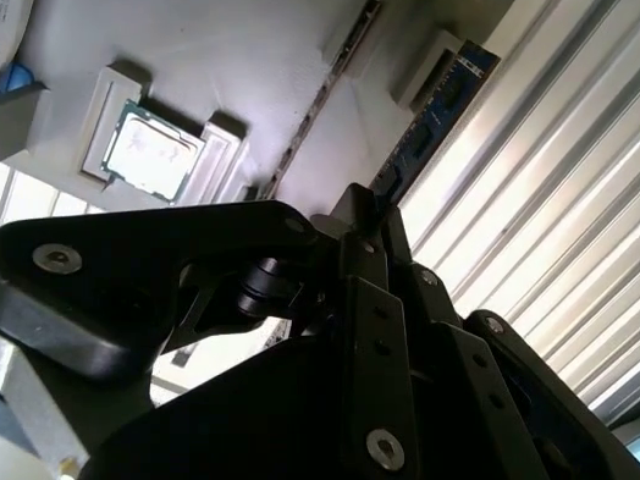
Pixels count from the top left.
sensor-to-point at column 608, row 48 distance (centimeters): 21.3
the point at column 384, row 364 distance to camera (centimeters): 7.8
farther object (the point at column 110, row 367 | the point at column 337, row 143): point at column 337, row 143
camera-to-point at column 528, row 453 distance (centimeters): 7.1
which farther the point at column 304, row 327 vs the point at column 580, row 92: point at column 580, row 92
